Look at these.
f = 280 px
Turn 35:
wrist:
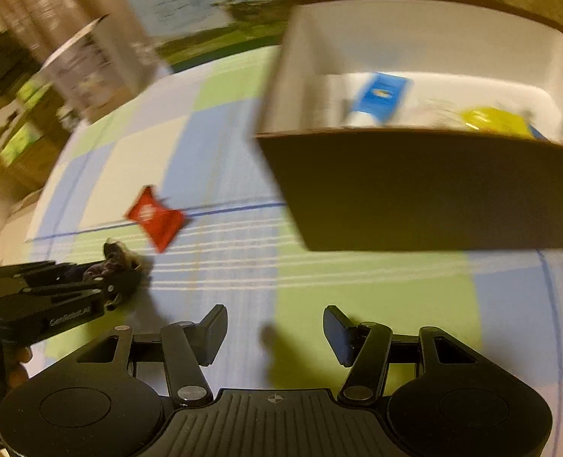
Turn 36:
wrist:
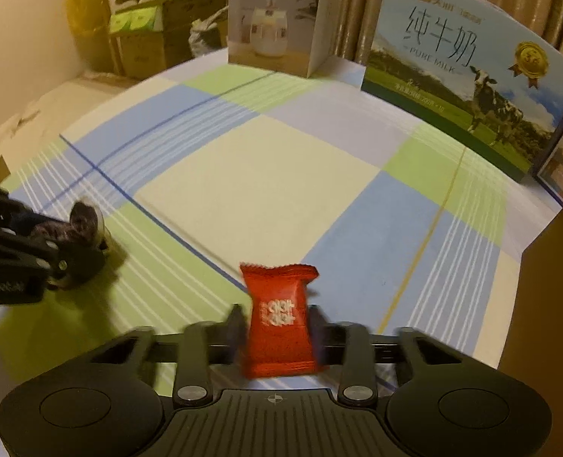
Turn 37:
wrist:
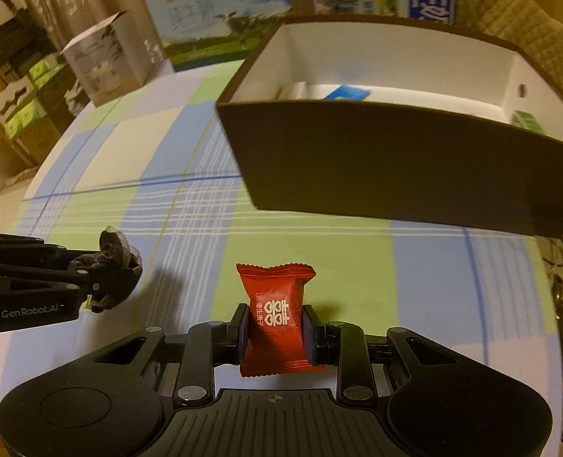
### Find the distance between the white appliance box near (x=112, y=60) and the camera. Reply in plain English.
The camera sees the white appliance box near (x=112, y=60) at a depth of 0.440 meters.

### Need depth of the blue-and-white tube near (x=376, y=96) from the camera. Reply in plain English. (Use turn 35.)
The blue-and-white tube near (x=376, y=96) lies at roughly 0.269 meters from the camera.

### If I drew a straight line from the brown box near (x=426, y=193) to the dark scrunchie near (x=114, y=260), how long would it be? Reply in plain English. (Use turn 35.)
Measured point to point, the brown box near (x=426, y=193) and the dark scrunchie near (x=114, y=260) are 0.245 meters apart.

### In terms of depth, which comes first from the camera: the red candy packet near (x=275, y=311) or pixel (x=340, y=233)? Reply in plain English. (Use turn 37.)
Between the red candy packet near (x=275, y=311) and pixel (x=340, y=233), the one that comes first in depth is the red candy packet near (x=275, y=311).

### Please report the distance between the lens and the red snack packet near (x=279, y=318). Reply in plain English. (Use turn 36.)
The distance from the camera to the red snack packet near (x=279, y=318) is 0.128 meters.

